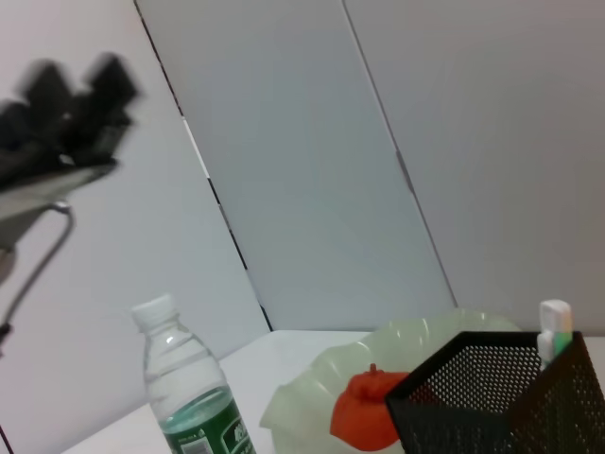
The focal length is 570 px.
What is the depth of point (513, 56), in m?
0.48
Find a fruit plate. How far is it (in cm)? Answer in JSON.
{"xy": [297, 416], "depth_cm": 48.3}
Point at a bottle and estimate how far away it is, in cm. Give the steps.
Location: (194, 407)
Endpoints: (148, 398), (220, 369)
Size in pixels = √((220 − 148)² + (398 − 369)²) = 78 px
Actual size ≈ 5.8 cm
Distance from the camera = focal length × actual size / size in pixels = 570 × 5.8 / 78 = 42.4 cm
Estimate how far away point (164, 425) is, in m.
0.44
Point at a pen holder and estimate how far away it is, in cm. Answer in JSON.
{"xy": [479, 397], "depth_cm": 31.8}
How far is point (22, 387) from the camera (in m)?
0.77
